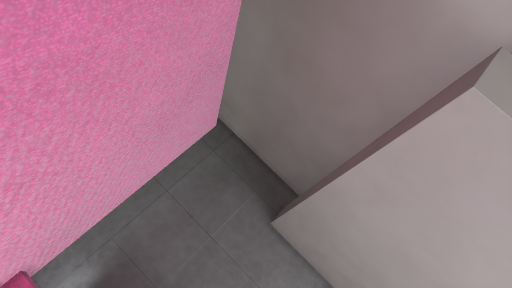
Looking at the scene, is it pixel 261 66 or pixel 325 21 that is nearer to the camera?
pixel 325 21

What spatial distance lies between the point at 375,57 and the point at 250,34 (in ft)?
1.959

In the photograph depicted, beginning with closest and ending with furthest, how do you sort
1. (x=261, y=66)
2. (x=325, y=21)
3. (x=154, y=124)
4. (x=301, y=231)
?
(x=154, y=124)
(x=325, y=21)
(x=261, y=66)
(x=301, y=231)

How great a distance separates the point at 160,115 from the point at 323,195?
712 mm

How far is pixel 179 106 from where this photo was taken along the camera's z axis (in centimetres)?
107.5

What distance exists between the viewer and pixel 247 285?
6.178ft

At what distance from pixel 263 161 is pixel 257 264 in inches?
26.21

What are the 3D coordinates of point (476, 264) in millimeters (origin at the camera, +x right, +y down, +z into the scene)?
(636, 347, 926)

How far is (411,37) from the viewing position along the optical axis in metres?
0.930

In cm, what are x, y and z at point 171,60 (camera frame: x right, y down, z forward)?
(-21.7, -21.4, 82.5)

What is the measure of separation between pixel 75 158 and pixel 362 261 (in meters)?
1.234

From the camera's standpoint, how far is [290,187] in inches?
85.64

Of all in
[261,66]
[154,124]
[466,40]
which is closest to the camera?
[466,40]

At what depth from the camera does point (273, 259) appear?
1.970 metres

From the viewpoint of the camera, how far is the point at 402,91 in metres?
1.068

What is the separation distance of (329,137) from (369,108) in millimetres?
322

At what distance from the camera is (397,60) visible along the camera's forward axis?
1008mm

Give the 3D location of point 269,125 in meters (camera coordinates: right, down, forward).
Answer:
(0.077, -0.106, 1.835)

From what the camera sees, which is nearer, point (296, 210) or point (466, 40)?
point (466, 40)

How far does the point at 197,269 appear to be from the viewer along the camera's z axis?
6.108 feet

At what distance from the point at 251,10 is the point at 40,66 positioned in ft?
3.162

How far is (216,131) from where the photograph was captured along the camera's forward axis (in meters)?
2.225

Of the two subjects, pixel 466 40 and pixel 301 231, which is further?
pixel 301 231
